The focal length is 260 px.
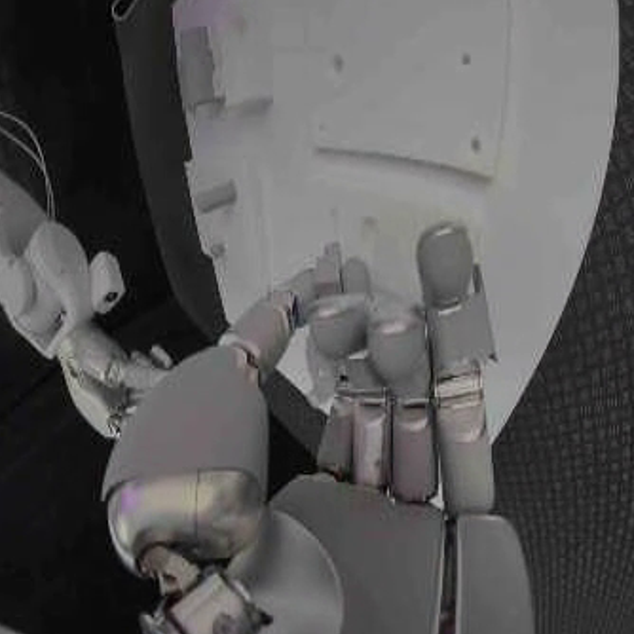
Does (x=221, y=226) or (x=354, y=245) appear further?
(x=221, y=226)

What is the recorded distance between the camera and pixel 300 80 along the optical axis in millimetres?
148

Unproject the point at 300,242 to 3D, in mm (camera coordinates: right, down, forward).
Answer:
(-13, -50, 209)

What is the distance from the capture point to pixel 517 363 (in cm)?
12.4

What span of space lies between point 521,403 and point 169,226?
620 millimetres

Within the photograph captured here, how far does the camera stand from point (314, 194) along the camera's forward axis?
179mm

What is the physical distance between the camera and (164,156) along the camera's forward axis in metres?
0.375

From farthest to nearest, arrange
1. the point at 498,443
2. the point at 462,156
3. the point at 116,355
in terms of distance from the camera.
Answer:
1. the point at 116,355
2. the point at 498,443
3. the point at 462,156

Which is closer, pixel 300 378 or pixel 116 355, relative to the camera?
pixel 116 355

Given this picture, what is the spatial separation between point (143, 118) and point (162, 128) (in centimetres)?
11.8

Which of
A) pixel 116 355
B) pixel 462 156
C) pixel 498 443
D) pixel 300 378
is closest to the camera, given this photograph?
pixel 462 156

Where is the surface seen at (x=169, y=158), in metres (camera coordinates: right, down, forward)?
(-0.242, -0.214, 0.359)

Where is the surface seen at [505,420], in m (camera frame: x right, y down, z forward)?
(0.127, 0.054, 0.140)

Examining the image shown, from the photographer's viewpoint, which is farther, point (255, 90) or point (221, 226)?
point (221, 226)

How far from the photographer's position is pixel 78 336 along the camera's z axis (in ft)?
0.661

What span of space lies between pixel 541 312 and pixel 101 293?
1.236 ft

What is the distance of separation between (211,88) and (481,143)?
0.217 meters

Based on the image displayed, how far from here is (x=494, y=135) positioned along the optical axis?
0.090m

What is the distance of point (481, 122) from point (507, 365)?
10.8cm

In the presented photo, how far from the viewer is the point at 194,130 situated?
0.265 metres

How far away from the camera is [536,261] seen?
0.329 feet

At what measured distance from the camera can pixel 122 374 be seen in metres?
0.207

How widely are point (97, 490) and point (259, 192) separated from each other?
39.55 inches
